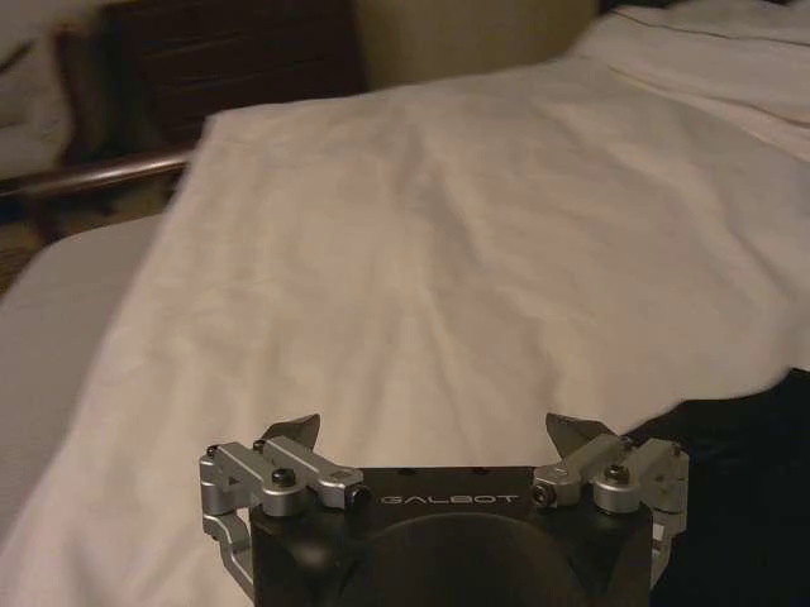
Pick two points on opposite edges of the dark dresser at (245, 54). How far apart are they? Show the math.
Physical size ≈ 108.5 cm
Edges: (134, 76), (356, 34)
Size in pixels = √((356 − 134)² + (76 − 34)²) = 226 px
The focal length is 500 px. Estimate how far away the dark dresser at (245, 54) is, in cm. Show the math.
Distance from the camera = focal length × physical size / size in pixels = 500 × 108.5 / 226 = 240.0 cm
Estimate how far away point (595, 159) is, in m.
0.789
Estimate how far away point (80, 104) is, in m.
2.205
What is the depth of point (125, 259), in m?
1.153
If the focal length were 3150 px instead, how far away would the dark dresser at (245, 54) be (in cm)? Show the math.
Distance from the camera = focal length × physical size / size in pixels = 3150 × 108.5 / 226 = 1512.3 cm
